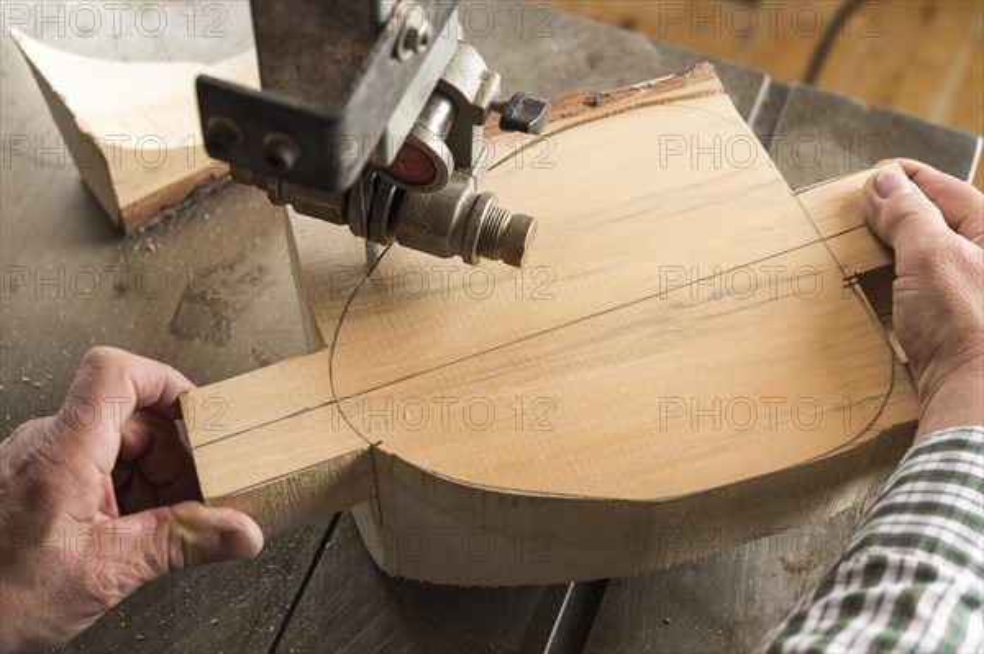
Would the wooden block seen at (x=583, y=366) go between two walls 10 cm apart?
No
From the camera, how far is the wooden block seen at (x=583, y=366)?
Roughly 0.716 m
